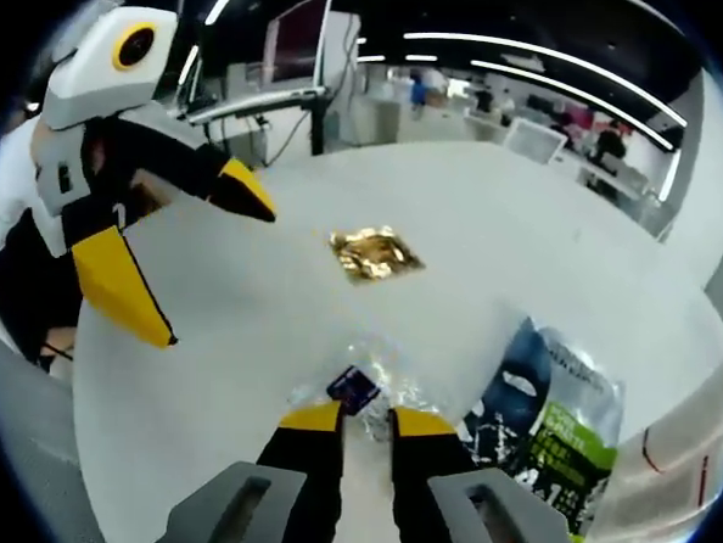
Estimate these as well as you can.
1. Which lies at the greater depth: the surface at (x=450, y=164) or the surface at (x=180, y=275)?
the surface at (x=450, y=164)
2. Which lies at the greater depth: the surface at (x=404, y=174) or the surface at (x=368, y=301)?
the surface at (x=404, y=174)
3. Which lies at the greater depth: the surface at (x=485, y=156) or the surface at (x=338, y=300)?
the surface at (x=485, y=156)
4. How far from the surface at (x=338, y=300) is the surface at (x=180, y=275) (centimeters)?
14.9 centimetres
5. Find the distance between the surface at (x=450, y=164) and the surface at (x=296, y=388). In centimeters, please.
48.0 centimetres
